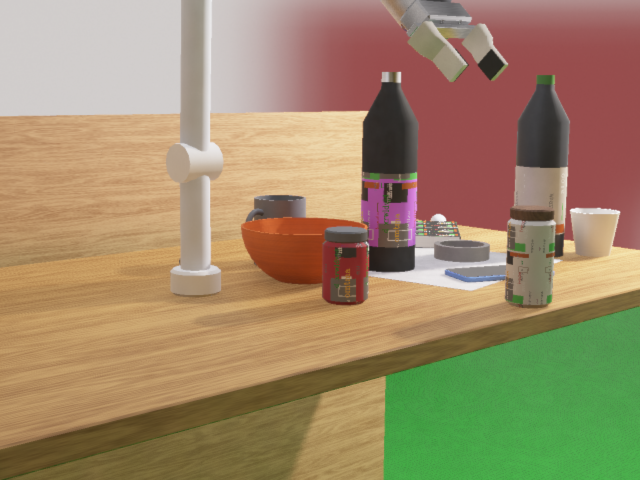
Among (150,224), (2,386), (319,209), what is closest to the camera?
(2,386)

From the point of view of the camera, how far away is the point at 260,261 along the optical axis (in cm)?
145.5

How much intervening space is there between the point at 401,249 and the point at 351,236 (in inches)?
10.49

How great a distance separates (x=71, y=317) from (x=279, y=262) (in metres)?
0.32

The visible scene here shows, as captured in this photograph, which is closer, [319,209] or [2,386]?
[2,386]

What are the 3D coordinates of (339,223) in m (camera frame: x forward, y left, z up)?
(1.571, -0.031, 0.026)

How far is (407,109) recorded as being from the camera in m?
1.55

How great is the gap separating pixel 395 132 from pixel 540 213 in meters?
0.32

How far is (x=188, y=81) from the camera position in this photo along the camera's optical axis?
4.386 ft

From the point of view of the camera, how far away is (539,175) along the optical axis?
1.70m

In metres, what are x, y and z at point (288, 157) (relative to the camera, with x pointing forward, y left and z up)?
(2.052, 0.065, 0.169)

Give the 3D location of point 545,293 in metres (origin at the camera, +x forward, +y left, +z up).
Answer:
(1.321, -0.298, -0.071)

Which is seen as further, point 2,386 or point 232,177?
point 232,177

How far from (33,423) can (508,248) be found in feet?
2.31

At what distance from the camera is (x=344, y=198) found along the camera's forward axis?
2176 mm

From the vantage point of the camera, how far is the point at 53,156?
169.2 cm

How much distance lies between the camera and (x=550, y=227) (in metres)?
1.31

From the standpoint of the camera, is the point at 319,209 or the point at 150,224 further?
the point at 319,209

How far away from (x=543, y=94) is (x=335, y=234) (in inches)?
22.70

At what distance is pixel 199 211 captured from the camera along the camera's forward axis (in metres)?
1.37

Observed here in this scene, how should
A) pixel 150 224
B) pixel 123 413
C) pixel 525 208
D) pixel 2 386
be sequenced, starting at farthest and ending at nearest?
pixel 150 224, pixel 525 208, pixel 2 386, pixel 123 413

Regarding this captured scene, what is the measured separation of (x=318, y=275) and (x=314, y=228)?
0.16 metres

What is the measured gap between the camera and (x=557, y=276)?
61.13 inches
